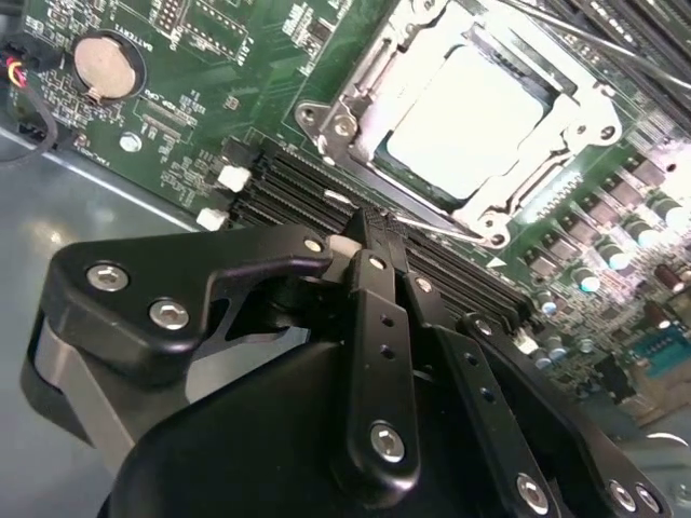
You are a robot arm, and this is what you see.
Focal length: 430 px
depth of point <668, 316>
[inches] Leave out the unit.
7.7

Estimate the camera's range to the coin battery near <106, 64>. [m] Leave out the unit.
0.142

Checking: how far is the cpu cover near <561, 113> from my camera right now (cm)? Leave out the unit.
14.5

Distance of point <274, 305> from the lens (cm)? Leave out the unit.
10.7

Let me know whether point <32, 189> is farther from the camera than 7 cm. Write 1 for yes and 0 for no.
1

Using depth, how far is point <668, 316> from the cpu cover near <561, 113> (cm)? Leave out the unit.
11.8

